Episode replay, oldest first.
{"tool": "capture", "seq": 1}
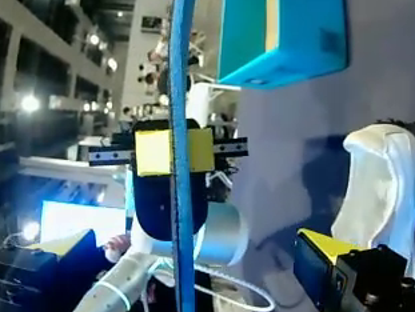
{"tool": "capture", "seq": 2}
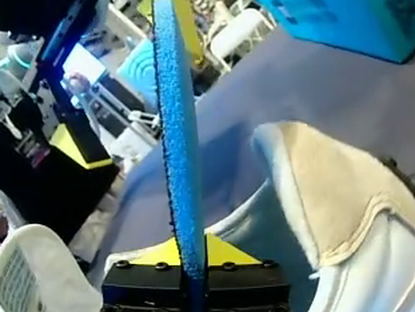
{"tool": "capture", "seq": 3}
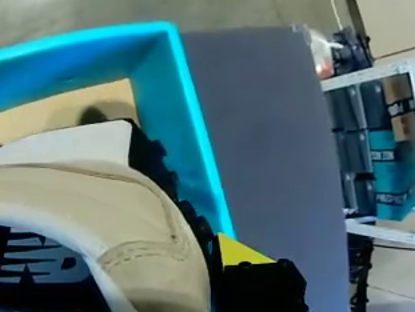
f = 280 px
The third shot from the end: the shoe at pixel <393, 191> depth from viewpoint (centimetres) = 23.9
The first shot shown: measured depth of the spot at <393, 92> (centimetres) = 32.9
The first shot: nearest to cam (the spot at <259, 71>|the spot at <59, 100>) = spot at <259, 71>
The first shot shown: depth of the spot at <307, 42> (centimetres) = 40.5
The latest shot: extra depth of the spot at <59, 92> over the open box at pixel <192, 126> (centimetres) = 6.8
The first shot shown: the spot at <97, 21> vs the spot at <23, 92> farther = spot at <97, 21>
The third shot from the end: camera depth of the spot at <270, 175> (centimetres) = 73.1
